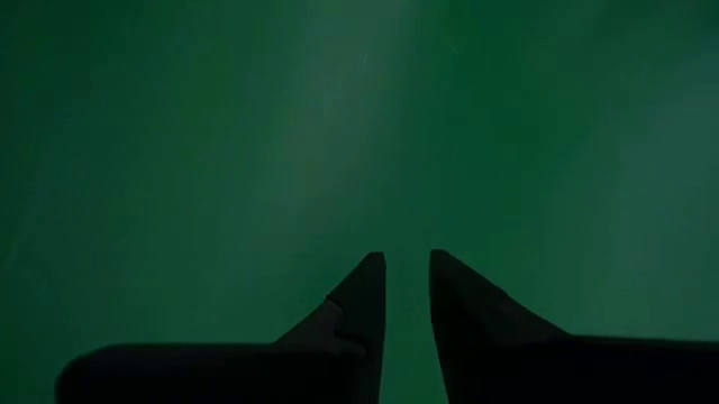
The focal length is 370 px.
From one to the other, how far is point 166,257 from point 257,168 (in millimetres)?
69

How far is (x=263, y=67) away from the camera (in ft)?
0.733

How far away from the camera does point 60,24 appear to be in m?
0.209

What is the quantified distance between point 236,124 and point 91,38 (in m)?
0.097

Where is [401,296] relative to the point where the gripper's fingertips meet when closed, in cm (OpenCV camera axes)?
(1.2, 3.6, 10.4)

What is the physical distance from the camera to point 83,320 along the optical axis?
0.188m

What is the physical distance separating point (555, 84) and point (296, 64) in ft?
0.580

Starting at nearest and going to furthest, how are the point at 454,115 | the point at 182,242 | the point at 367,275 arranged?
the point at 367,275
the point at 182,242
the point at 454,115

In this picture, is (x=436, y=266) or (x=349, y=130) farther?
(x=349, y=130)

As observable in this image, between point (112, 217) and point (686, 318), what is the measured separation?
1.172 ft

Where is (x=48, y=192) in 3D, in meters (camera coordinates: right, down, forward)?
(-0.169, -0.005, 0.195)

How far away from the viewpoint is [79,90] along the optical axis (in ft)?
0.674

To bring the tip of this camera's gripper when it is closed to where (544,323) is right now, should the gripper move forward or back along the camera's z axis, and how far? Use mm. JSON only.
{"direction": "back", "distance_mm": 46}

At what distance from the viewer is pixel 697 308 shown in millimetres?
239

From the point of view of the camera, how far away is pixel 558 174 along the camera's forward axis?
240 mm

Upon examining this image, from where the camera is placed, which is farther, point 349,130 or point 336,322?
point 349,130

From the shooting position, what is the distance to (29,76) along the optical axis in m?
0.203

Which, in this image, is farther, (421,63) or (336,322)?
(421,63)

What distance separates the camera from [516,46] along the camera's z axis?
0.251 metres

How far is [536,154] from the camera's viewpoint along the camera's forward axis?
0.789 ft

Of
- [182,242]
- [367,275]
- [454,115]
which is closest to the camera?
[367,275]

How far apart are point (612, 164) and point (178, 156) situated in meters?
0.279

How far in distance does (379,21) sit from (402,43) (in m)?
0.021

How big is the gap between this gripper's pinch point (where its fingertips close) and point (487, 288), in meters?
0.035

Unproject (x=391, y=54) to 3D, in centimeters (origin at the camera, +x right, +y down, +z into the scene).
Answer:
(1.9, -9.6, 23.7)

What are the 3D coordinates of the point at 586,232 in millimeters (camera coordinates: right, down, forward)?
(146, 20, 237)

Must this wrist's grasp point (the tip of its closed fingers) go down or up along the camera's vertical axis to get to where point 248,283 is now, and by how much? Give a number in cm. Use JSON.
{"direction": "down", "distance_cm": 2.6}
